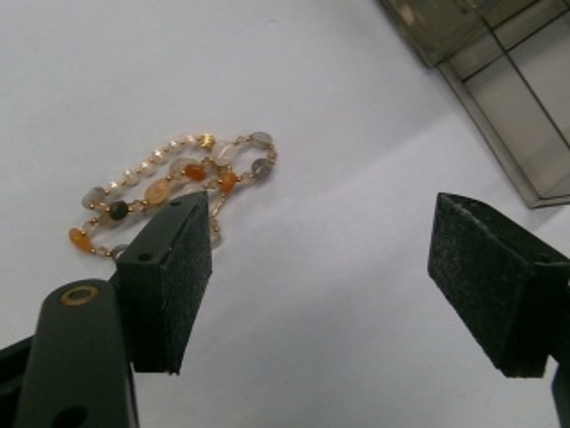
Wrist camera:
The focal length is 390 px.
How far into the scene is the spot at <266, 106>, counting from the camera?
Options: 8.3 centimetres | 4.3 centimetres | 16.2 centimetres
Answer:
16.2 centimetres
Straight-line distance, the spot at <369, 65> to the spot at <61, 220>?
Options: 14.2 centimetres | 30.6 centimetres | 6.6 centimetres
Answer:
14.2 centimetres
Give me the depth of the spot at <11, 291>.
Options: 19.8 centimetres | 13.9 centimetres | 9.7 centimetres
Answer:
13.9 centimetres
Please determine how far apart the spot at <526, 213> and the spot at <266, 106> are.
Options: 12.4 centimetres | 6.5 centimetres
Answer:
12.4 centimetres
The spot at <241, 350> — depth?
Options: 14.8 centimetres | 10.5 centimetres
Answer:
14.8 centimetres
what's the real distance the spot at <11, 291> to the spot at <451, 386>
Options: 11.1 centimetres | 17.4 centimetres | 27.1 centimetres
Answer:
17.4 centimetres
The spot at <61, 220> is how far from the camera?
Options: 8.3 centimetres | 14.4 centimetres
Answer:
14.4 centimetres
